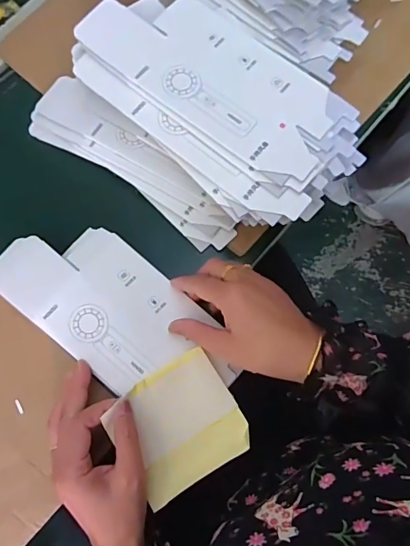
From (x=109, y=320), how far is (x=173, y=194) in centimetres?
15.8

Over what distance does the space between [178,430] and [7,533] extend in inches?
7.72

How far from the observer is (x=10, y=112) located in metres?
0.519

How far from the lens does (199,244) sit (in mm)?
473

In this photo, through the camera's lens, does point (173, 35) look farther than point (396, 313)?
No

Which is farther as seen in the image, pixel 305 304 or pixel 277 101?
pixel 305 304

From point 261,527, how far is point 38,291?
0.303 metres

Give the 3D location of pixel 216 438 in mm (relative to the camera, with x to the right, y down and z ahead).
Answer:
(10, 155, 374)

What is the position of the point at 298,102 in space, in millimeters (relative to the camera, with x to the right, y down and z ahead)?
(93, -169, 432)

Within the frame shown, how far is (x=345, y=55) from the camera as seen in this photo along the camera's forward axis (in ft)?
1.589

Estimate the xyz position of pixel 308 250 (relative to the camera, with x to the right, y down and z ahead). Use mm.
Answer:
(309, -64, 1256)

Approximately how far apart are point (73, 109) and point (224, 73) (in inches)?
7.22

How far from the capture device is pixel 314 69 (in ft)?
1.518

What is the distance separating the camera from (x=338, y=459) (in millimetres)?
296

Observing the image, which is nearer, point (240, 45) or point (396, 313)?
point (240, 45)

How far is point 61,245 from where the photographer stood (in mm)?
449

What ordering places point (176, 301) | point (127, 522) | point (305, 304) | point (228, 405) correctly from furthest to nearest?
point (305, 304) → point (176, 301) → point (228, 405) → point (127, 522)

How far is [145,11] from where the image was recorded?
18.24 inches

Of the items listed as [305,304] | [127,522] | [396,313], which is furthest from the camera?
[396,313]

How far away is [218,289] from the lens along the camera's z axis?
37.3cm

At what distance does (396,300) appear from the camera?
1.211 m

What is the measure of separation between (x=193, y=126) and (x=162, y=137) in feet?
0.110

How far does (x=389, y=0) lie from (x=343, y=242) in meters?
0.758
